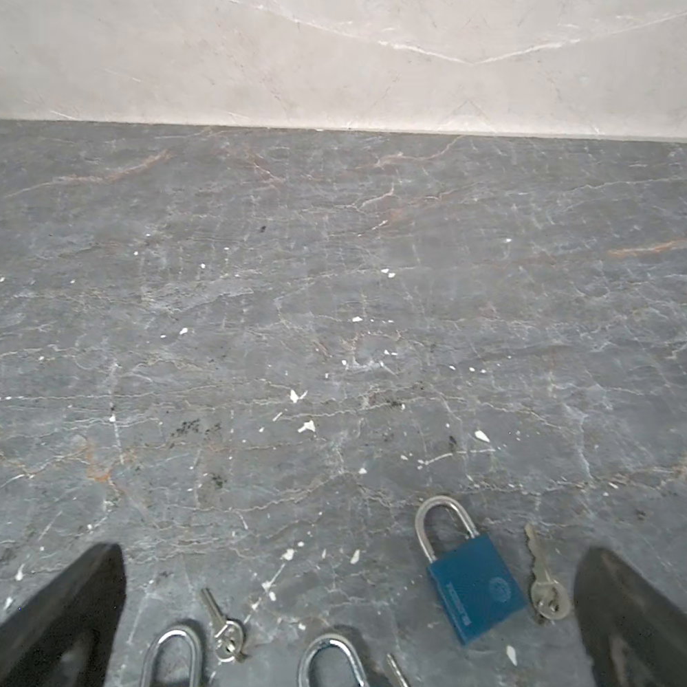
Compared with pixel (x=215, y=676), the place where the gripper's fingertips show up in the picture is higher.
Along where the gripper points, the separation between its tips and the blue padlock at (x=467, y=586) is 8 centimetres.
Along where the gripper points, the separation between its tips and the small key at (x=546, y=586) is 9 centimetres.
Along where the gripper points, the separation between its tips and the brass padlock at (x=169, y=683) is 6 centimetres.
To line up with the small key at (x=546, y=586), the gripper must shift right.
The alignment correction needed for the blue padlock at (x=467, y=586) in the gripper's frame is 6 centimetres right and 13 centimetres down.
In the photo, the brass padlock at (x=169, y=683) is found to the left of the gripper.
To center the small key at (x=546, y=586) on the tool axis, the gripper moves 10 centimetres right and 14 centimetres down.
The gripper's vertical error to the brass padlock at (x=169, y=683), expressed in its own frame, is 17 centimetres down.
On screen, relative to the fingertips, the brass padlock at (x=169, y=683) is lower.
